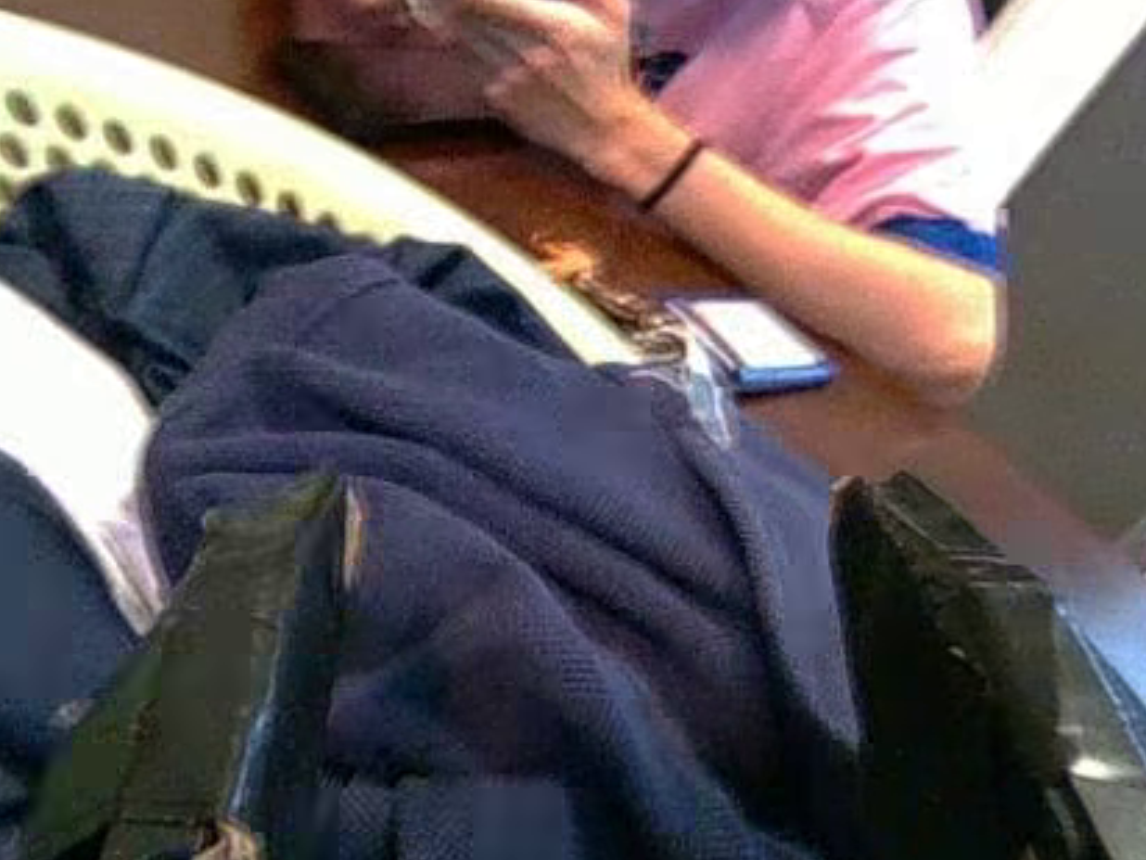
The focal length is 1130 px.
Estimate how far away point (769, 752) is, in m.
0.134
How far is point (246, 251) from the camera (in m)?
0.251
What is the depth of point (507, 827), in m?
0.124
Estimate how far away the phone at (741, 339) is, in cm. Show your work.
Physical span ≈ 6.7 cm
Edges: (693, 299), (803, 389)
Span in the image = √((803 − 693)² + (389 − 299)²) = 142 px
Depth = focal length × physical span ÷ span in the image = 1130 × 6.7 ÷ 142 = 53.3 cm
